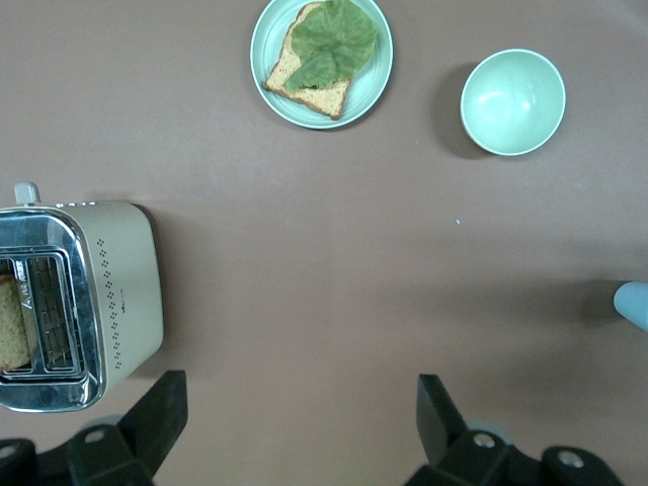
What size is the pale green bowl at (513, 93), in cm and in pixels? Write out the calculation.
Real span ≈ 13.7 cm
Edges: (513, 50), (513, 155)
Span in pixels = 155 - 50 = 105 px
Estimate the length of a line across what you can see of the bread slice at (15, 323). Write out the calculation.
Real span ≈ 10.7 cm
Edges: (15, 278), (15, 368)
Span in pixels = 368 - 278 = 90 px
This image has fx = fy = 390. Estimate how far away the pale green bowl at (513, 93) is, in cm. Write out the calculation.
Distance from the camera = focal length · real span / span in pixels = 390 · 13.7 / 105 = 50.9 cm
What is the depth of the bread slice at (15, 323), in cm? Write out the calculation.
Distance from the camera = focal length · real span / span in pixels = 390 · 10.7 / 90 = 46.4 cm
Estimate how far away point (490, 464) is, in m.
0.095
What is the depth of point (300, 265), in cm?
61.5
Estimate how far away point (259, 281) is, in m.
0.622
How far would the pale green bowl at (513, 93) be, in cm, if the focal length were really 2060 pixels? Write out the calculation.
Distance from the camera = focal length · real span / span in pixels = 2060 · 13.7 / 105 = 268.8 cm
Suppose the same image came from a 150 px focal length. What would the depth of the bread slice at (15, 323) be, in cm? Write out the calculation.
Distance from the camera = focal length · real span / span in pixels = 150 · 10.7 / 90 = 17.8 cm
